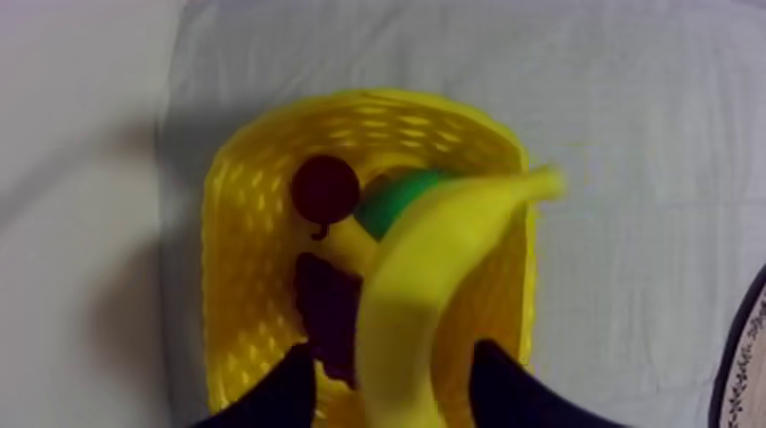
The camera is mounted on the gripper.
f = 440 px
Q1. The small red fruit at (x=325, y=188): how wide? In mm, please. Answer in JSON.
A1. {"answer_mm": 49}

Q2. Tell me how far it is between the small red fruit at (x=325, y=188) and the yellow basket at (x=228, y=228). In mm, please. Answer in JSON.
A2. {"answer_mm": 74}

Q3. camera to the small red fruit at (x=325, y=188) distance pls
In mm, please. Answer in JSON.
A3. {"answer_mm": 306}

